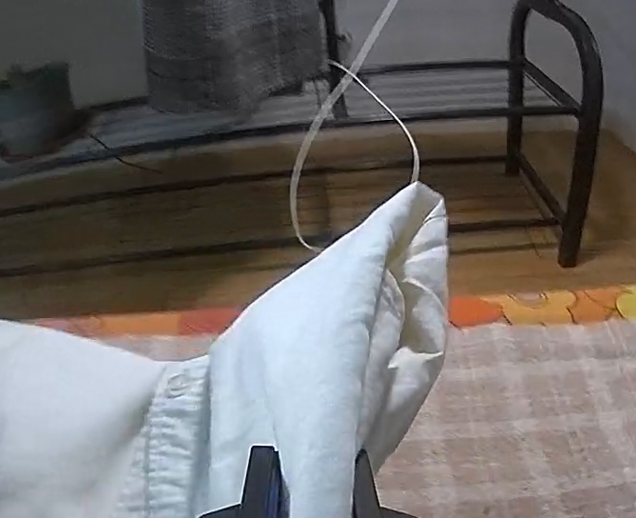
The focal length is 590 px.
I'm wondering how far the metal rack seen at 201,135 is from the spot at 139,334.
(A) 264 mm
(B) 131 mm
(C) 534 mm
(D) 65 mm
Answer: (C) 534 mm
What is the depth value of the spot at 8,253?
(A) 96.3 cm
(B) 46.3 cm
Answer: (A) 96.3 cm
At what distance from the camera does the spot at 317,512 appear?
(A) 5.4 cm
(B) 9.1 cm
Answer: (B) 9.1 cm
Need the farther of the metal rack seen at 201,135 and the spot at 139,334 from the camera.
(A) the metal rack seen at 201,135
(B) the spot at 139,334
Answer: (A) the metal rack seen at 201,135
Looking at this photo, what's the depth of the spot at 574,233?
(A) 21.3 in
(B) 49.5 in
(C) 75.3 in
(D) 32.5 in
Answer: (D) 32.5 in
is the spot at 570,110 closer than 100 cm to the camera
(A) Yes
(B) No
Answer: (A) Yes
